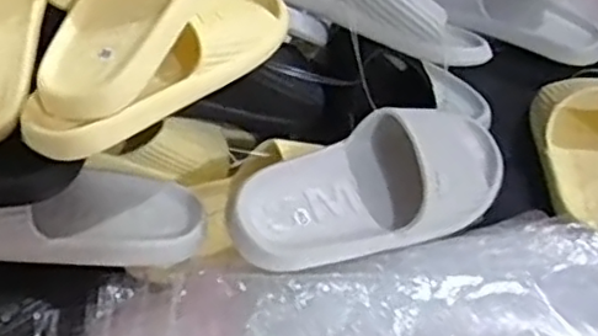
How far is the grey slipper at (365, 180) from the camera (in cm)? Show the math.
Opposite edges: (227, 219), (500, 150)
True span across the view ≈ 22.9 cm
Span in pixels = √((500 − 227)² + (219 − 150)²) = 282 px
Focal length ≈ 740 px
Depth = focal length × true span ÷ span in pixels = 740 × 22.9 ÷ 282 = 60.1 cm
